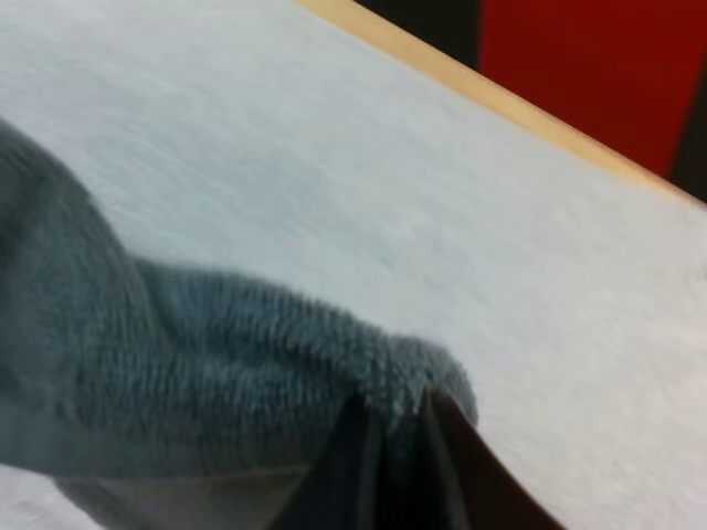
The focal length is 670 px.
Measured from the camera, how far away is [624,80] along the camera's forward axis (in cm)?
78.8

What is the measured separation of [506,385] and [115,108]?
0.34 metres

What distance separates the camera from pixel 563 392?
19.10 inches

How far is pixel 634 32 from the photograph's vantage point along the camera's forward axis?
0.74 meters

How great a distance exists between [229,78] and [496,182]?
0.23 metres

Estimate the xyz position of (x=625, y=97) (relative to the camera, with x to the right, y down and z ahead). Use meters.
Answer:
(0.313, -0.211, 0.803)

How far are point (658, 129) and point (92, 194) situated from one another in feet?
2.17

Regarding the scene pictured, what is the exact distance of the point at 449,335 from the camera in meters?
0.48

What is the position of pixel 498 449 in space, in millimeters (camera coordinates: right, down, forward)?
(92, 117, 453)

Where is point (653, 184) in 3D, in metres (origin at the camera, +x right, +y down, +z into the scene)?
(0.256, -0.079, 0.595)

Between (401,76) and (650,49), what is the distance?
1.139 feet

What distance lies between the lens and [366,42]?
0.57 meters

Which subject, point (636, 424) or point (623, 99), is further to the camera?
point (623, 99)

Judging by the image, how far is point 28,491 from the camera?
1.195ft

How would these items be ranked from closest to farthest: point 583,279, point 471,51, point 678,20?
1. point 583,279
2. point 678,20
3. point 471,51

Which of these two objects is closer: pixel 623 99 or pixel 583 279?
pixel 583 279

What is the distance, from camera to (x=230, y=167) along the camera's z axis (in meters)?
0.48

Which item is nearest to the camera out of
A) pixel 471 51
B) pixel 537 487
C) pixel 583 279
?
pixel 537 487

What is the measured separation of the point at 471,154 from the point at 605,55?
33.2 centimetres

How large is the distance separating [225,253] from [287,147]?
102 mm

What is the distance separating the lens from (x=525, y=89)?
862mm

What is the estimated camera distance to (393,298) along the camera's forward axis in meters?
0.48

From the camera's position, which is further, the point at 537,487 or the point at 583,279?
the point at 583,279
